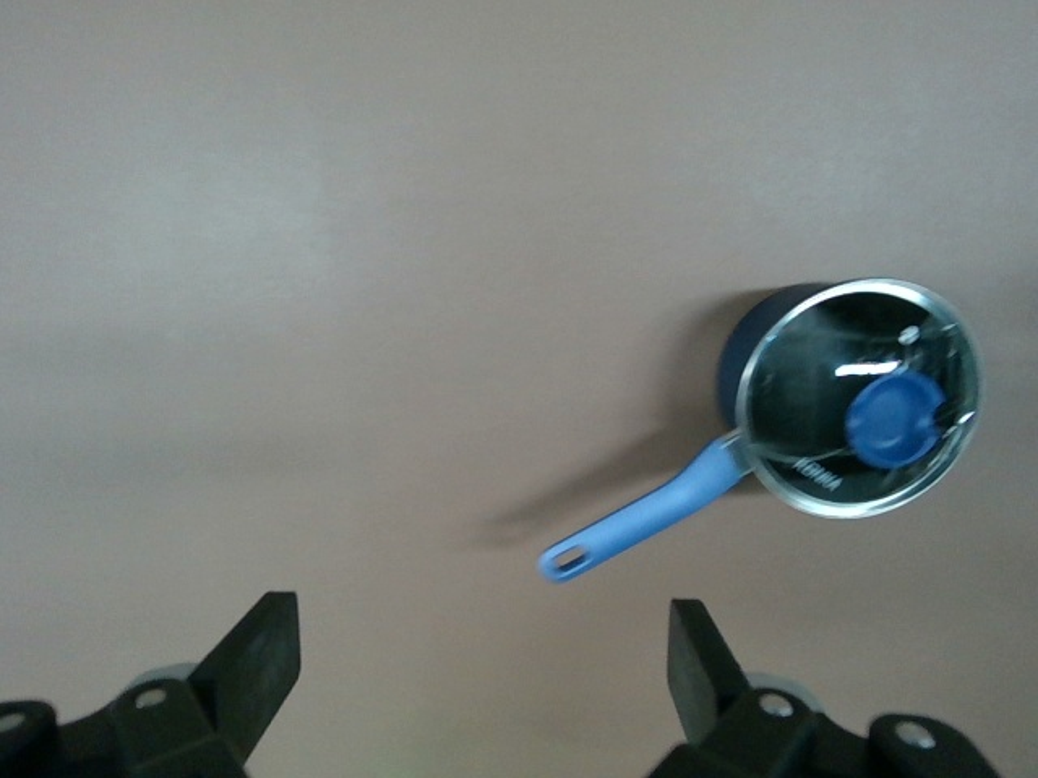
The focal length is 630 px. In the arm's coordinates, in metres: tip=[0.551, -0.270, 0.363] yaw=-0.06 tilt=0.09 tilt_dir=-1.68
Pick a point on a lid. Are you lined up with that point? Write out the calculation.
Lid: at (860, 389)
Where the gripper would land: (513, 390)
Error right in the picture ≈ 0.240 m
Error up in the picture ≈ 0.012 m
Picture right, in the arm's axes = (cos(yaw), sin(yaw)) = (cos(-0.06), sin(-0.06)) = (0.998, -0.060)
Picture up, in the arm's axes = (-sin(yaw), cos(yaw)) = (0.060, 0.998)
Move = error right · picture right + error up · picture up = 0.240 · (0.998, -0.060) + 0.012 · (0.060, 0.998) = (0.240, -0.002) m
New position = tip + move = (0.551, -0.270) + (0.240, -0.002) = (0.791, -0.272) m
Length of the move = √(0.240² + (-0.002)²) = 0.240 m
Lined up (within 0.02 m)? 0.240 ≥ 0.02, so no
